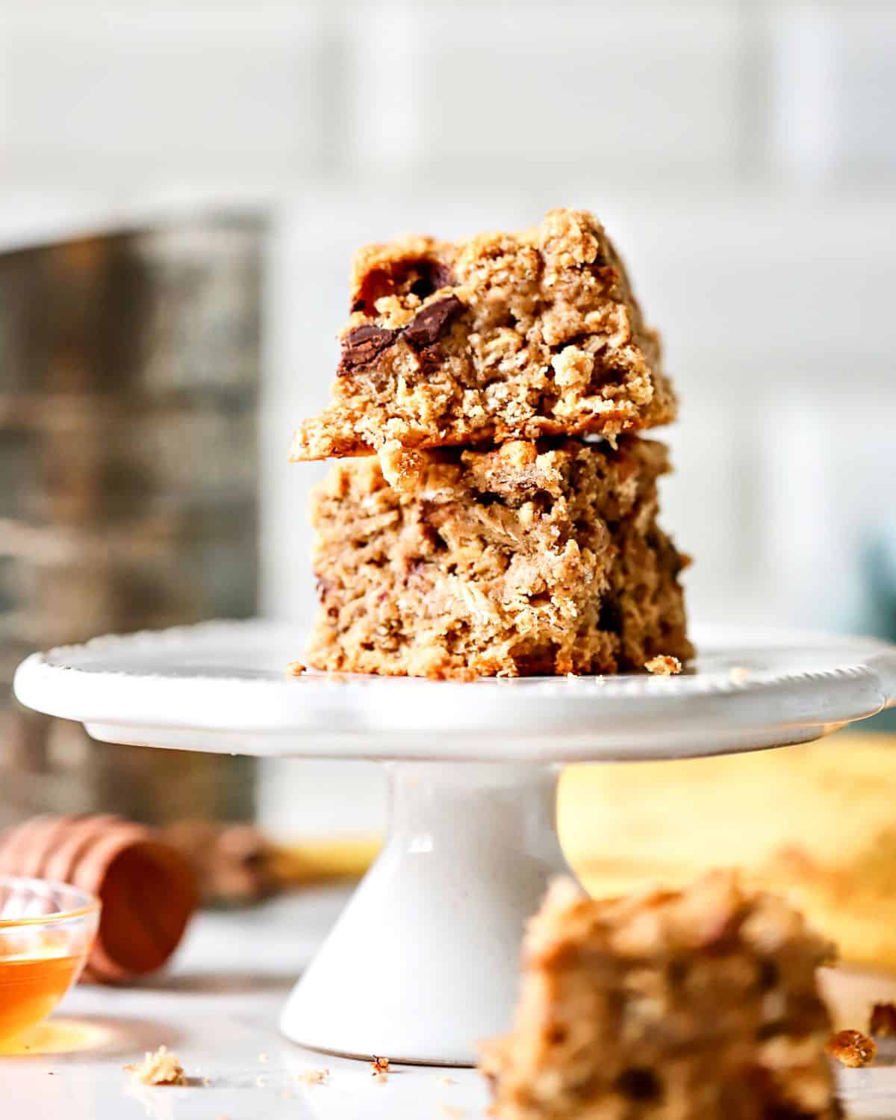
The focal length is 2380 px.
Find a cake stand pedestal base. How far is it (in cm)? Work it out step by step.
Position in the image: (434, 918)
Opposite edges: (356, 1055), (529, 764)
Span in pixels = sqrt((529 - 356)**2 + (1055 - 764)**2) = 339 px
True span ~ 6.0 cm
Distance = focal length * true span / span in pixels = 2380 * 6.0 / 339 = 42.1 cm
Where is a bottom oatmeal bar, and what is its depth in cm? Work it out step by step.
Position in the image: (497, 561)
Opposite edges: (316, 568), (682, 558)
Span in pixels = sqrt((682 - 316)**2 + (568 - 558)**2) = 366 px
True span ~ 6.3 cm
Distance = focal length * true span / span in pixels = 2380 * 6.3 / 366 = 41.0 cm
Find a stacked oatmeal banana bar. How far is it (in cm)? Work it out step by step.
Position in the image: (495, 465)
Opposite edges: (488, 673), (502, 233)
Span in pixels = sqrt((502 - 488)**2 + (673 - 233)**2) = 440 px
True span ~ 7.5 cm
Distance = focal length * true span / span in pixels = 2380 * 7.5 / 440 = 40.6 cm
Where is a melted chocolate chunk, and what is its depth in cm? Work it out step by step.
Position in the image: (402, 281)
Opposite edges: (356, 295), (449, 269)
Span in pixels = sqrt((449 - 356)**2 + (295 - 269)**2) = 97 px
True span ~ 1.7 cm
Distance = focal length * true span / span in pixels = 2380 * 1.7 / 97 = 41.7 cm
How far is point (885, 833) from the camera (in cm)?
48.5
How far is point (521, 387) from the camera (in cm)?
40.2
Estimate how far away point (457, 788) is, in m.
0.43
